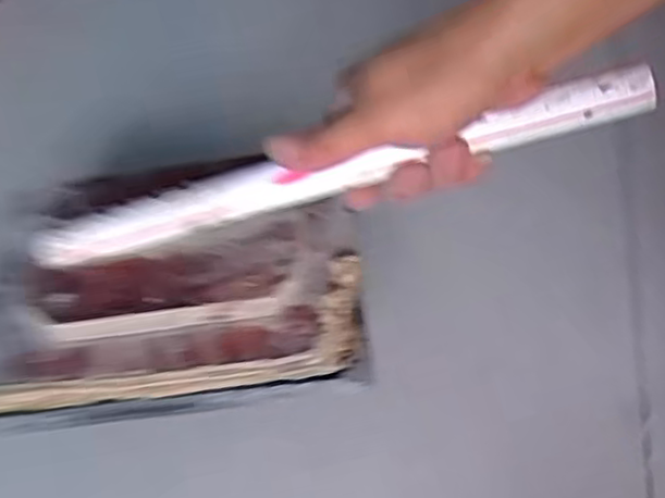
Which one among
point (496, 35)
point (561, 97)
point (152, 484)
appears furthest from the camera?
point (152, 484)

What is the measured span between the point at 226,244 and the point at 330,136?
0.298 feet

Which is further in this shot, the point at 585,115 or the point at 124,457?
the point at 124,457

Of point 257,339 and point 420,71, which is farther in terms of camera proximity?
point 257,339

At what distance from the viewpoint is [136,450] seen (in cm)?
48.6

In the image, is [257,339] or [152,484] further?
[152,484]

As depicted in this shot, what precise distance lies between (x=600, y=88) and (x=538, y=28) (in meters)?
0.053

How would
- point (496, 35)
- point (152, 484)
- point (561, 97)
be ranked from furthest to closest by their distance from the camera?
point (152, 484) → point (561, 97) → point (496, 35)

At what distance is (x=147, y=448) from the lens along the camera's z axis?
488 millimetres

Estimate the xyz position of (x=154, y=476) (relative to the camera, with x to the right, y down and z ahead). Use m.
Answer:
(-0.116, 0.148, 0.482)

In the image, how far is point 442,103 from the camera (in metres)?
0.346

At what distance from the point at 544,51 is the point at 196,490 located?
1.106 ft

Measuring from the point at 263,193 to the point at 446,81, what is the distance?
0.114 m

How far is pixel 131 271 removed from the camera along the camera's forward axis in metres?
0.404

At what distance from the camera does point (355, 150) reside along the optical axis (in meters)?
0.364

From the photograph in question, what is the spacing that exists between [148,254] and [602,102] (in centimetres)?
24.9

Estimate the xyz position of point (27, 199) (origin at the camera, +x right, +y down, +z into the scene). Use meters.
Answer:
(-0.199, -0.032, 0.483)

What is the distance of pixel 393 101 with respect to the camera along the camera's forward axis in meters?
0.347

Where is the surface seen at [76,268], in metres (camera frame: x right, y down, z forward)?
(-0.141, 0.010, 0.407)

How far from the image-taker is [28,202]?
0.477 meters

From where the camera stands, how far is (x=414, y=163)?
1.263 ft

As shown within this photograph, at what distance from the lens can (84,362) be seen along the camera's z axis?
0.393m

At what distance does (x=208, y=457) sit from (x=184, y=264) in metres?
0.153
